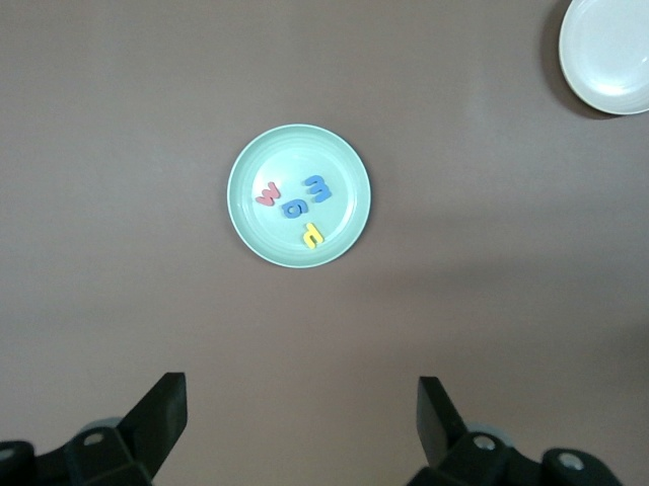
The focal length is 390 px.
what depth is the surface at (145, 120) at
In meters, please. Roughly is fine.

0.55

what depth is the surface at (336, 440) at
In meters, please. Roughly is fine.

0.62

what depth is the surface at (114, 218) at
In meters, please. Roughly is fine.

0.57

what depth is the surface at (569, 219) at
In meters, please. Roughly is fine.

0.59

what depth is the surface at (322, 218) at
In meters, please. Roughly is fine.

0.57

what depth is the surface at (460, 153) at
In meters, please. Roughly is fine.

0.57

